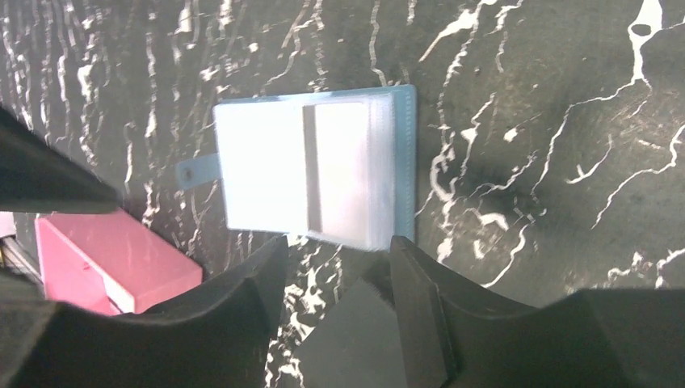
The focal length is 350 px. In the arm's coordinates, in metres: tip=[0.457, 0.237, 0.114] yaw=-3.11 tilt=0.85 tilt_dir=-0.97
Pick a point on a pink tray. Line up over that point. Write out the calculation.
Pink tray: at (115, 270)
Where the gripper would land: (395, 206)
Error right in the image ≈ -0.244 m
Error up in the image ≈ -0.075 m
Image right, in the arm's axes = (cos(yaw), sin(yaw)) = (cos(-3.11), sin(-3.11)) = (-1.000, -0.032)
Image up, in the arm's axes = (-sin(yaw), cos(yaw)) = (0.032, -1.000)
Move = error right × image right + error up × image up = -0.244 × (-1.000, -0.032) + (-0.075) × (0.032, -1.000) = (0.242, 0.083) m
Goal = tip + move = (0.457, 0.237) + (0.242, 0.083) = (0.699, 0.320) m
Length of the move = √(0.242² + 0.083²) = 0.256 m
Already lined up (within 0.02 m)? 0.256 ≥ 0.02, so no
